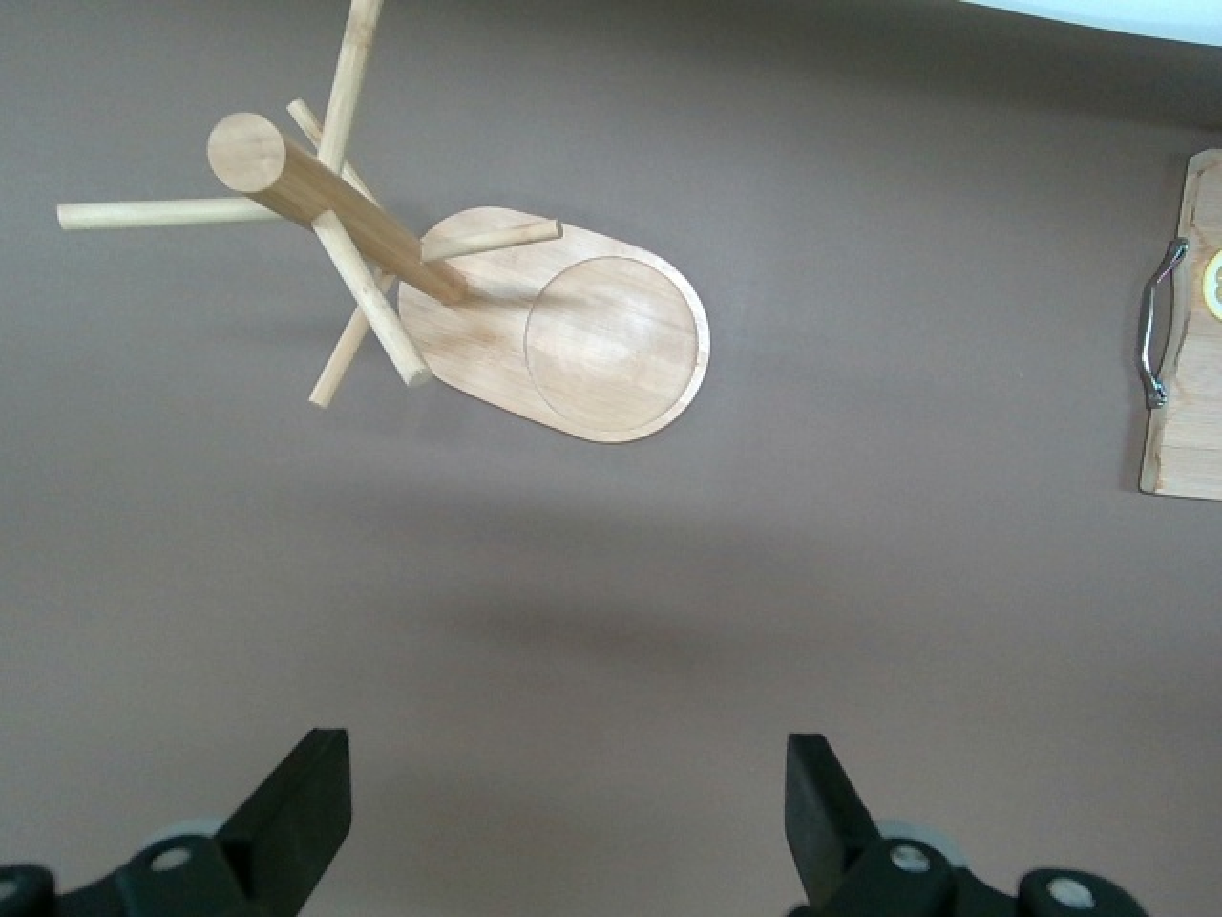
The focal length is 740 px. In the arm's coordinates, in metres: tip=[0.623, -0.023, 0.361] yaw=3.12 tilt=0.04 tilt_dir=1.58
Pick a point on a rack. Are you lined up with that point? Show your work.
Rack: at (573, 325)
Where the gripper would land: (602, 489)
Gap right in the picture ≈ -0.017 m
Gap up in the picture ≈ 0.114 m
Picture right, in the arm's axes = (cos(yaw), sin(yaw)) = (cos(3.12), sin(3.12)) = (-1.000, 0.022)
Picture up, in the arm's axes = (-sin(yaw), cos(yaw)) = (-0.022, -1.000)
Move = gap right × picture right + gap up × picture up = -0.017 × (-1.000, 0.022) + 0.114 × (-0.022, -1.000) = (0.014, -0.114) m
Target = tip + move = (0.623, -0.023) + (0.014, -0.114) = (0.637, -0.137) m
Distance to move = √(0.014² + (-0.114)²) = 0.115 m
Lined up (within 0.02 m)? 0.115 ≥ 0.02, so no
